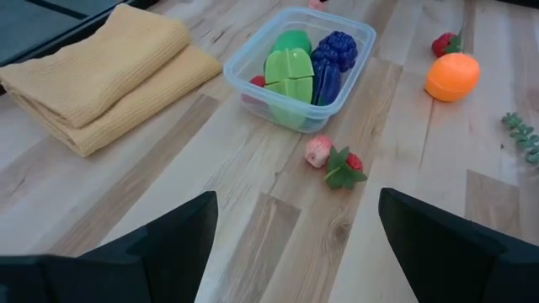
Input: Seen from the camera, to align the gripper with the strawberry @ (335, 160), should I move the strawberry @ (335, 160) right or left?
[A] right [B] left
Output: B
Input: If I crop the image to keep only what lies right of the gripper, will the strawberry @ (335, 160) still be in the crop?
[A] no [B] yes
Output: B
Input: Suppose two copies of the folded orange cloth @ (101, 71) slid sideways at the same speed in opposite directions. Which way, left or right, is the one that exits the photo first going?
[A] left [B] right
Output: A
